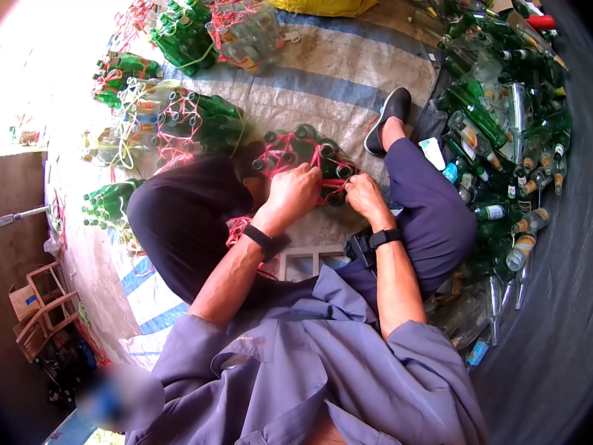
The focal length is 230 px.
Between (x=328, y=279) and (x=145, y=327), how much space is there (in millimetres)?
1268

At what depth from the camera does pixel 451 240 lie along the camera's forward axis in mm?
321

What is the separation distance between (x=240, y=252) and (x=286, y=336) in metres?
0.155

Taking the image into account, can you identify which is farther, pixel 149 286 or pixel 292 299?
pixel 149 286

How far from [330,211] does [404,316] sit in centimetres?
47.8

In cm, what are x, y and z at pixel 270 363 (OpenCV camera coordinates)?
(-3.1, 16.9, 23.7)

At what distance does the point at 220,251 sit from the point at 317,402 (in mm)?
322

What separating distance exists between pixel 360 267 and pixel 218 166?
1.385 ft

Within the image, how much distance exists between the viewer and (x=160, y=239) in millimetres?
318

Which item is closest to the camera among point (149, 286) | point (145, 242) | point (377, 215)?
point (145, 242)

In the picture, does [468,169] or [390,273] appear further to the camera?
[468,169]

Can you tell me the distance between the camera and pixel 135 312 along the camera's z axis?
1024mm

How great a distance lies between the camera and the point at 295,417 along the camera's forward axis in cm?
14.6

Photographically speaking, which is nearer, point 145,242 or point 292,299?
point 145,242

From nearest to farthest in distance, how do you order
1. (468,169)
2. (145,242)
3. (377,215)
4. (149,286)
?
(145,242) → (377,215) → (468,169) → (149,286)

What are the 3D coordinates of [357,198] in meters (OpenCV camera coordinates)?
(0.116, -0.045, 0.420)

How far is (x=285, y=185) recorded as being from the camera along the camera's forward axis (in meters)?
0.416

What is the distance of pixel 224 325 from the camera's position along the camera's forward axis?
0.344 metres

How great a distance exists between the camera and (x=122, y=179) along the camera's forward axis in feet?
2.759

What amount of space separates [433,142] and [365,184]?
446 mm

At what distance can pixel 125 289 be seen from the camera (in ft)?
3.276

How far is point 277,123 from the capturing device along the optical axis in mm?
711

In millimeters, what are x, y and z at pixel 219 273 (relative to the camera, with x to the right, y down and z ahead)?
(-126, 83, 352)
